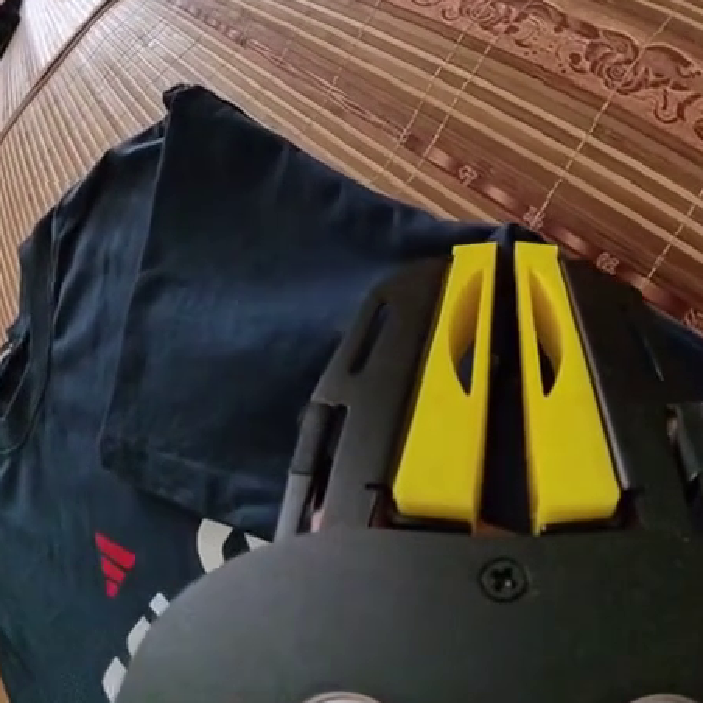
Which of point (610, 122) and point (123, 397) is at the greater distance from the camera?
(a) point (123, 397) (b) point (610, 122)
a
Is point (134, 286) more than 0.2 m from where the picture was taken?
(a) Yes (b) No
a
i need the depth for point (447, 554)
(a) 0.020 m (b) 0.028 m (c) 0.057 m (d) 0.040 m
c
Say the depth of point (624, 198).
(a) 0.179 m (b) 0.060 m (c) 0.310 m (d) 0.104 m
a
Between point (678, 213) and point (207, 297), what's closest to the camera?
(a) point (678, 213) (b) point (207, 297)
a
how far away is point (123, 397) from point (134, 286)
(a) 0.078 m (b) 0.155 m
a
